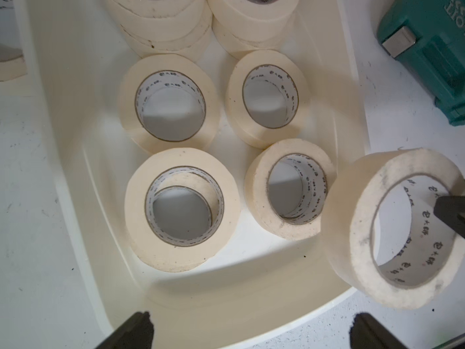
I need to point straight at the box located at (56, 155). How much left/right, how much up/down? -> Left: 16.7 centimeters, up: 3.3 centimeters
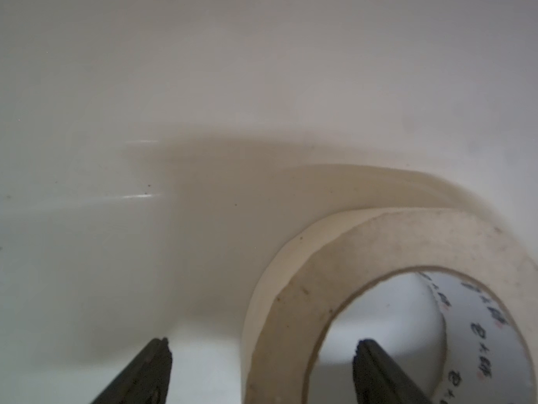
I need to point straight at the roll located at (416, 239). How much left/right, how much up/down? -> Right: 5.0 centimeters, up: 4.0 centimeters
